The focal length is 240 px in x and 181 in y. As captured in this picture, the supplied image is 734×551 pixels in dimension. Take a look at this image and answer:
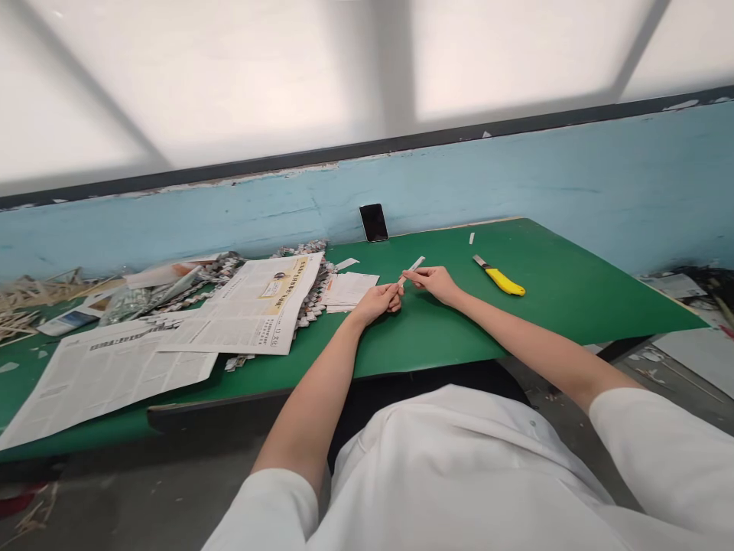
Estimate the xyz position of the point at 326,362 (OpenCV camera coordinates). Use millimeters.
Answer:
(-69, 199, 413)

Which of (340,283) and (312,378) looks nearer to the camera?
(312,378)

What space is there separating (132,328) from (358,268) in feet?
1.943

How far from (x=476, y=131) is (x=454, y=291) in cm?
62.3

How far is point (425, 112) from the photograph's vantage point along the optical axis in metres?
0.602

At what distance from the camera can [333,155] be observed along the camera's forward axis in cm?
67.5

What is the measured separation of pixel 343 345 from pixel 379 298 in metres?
0.142

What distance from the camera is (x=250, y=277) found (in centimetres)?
72.6

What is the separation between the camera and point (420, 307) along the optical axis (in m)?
0.551

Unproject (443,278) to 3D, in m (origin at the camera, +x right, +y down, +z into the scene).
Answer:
(0.166, 0.008, 0.504)

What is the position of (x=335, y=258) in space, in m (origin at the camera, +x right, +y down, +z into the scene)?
(-0.103, -0.073, 0.796)

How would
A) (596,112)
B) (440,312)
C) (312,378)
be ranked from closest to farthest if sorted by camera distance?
(312,378), (440,312), (596,112)

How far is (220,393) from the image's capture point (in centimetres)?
48.3

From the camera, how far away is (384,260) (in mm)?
751

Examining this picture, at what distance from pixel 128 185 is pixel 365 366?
3.009 feet

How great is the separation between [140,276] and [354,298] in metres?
0.697

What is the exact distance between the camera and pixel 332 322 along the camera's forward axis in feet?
1.857

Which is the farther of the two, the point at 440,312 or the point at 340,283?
the point at 340,283

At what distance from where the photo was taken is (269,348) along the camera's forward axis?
1.680 feet

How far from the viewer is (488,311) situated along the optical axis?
1.431 feet

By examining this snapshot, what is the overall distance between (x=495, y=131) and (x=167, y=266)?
114.9 cm

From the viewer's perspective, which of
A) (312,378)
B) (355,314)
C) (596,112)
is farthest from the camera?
(596,112)

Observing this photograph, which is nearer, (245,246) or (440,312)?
(440,312)
